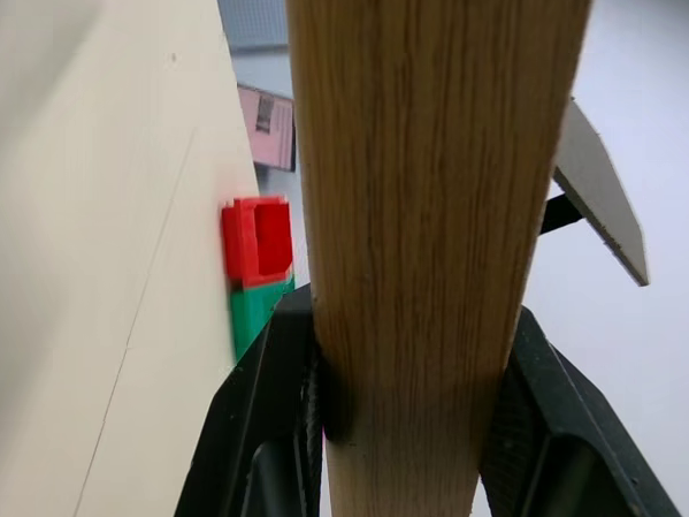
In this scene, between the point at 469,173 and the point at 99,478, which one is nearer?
the point at 469,173

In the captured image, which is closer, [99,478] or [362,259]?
[362,259]

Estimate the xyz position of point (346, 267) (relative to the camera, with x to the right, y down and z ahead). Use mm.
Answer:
(0, 1, 59)

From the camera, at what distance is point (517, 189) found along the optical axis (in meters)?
0.055

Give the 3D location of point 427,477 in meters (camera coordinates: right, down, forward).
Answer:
(0.015, 0.039, 0.081)

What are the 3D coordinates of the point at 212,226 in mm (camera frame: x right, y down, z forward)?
(-133, -32, 456)

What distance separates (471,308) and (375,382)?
1.8cm

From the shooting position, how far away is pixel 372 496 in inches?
3.36

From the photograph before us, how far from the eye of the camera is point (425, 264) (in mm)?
58

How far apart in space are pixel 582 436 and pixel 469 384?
1.6cm

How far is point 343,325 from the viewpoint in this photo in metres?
0.064

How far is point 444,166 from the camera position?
0.175 feet

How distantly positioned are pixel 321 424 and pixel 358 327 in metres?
0.024

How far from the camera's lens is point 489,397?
6.9cm

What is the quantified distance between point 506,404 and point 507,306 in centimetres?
1.6

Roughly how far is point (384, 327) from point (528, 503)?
0.031 m

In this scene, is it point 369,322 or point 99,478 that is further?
point 99,478

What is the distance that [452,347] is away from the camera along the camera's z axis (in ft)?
0.209

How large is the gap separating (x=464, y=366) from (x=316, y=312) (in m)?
0.023

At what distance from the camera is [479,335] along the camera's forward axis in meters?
0.063

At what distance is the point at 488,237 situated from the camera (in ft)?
0.187
